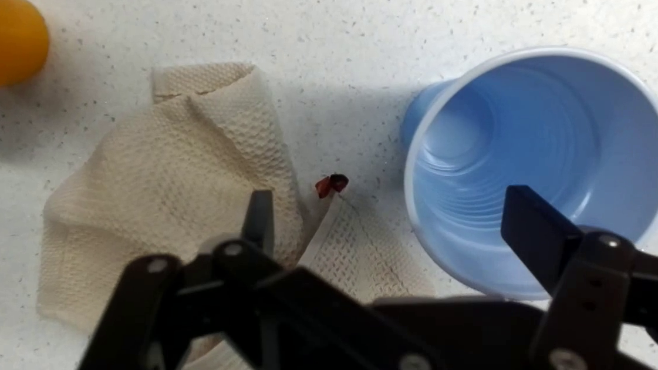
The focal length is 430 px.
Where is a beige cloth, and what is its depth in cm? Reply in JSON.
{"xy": [154, 197], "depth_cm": 23.0}
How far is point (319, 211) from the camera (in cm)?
26.9
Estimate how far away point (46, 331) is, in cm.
31.4
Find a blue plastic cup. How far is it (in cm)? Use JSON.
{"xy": [547, 122], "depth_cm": 21.7}
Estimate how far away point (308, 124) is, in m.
0.27
